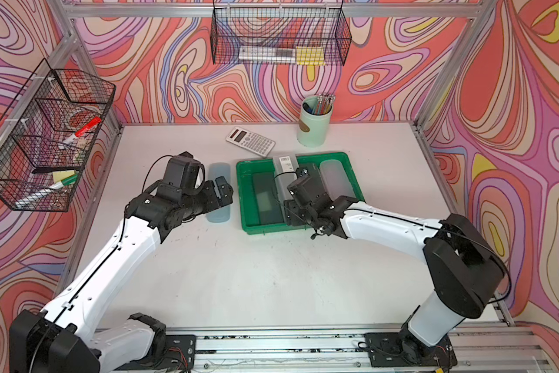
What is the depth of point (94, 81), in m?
0.85
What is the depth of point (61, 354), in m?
0.38
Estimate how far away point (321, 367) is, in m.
0.74
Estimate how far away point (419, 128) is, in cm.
127.3
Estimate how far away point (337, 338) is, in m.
0.78
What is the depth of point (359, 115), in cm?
125.6
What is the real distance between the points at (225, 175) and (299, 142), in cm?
30.2
